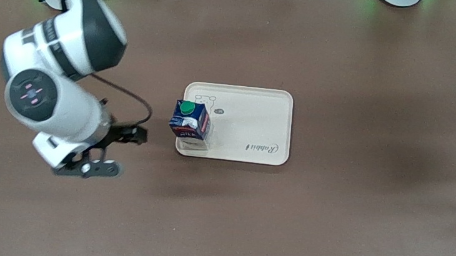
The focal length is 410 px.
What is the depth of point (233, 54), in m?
1.223
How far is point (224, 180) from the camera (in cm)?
109.7
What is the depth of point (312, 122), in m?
1.137
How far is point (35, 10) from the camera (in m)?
1.288
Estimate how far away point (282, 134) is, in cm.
112.0
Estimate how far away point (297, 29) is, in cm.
124.7
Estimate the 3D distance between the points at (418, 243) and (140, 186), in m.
0.718
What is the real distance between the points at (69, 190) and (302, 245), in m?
0.622
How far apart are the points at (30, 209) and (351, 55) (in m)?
0.983
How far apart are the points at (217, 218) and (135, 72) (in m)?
0.489
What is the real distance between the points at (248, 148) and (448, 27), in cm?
71.5
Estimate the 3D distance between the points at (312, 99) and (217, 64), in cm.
29.4
